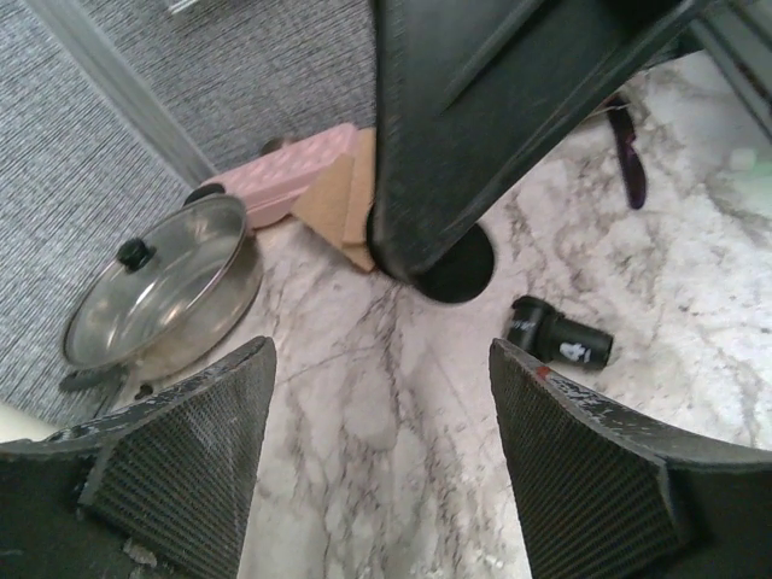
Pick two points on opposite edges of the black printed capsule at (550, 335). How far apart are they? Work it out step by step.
Physical size ≈ 7.2 cm
Edge pixels: (511, 315), (606, 363)
Size in the image = sqrt((606 - 511)^2 + (363 - 315)^2) = 106 px
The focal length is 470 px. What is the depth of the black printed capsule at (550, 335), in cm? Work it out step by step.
Depth = focal length * physical size / size in the image = 470 * 7.2 / 106 = 31.9 cm
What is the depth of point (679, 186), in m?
0.393
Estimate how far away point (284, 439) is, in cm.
40.9
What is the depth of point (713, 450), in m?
0.065
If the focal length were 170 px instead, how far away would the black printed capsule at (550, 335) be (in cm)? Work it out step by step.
Depth = focal length * physical size / size in the image = 170 * 7.2 / 106 = 11.5 cm
